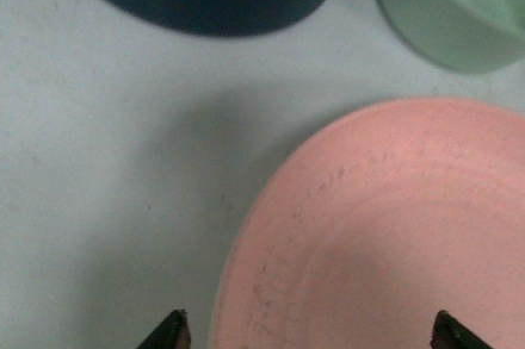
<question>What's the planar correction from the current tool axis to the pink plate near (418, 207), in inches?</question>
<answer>2.4 right, 1.2 down</answer>
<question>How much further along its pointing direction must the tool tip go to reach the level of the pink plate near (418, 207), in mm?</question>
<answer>102</answer>
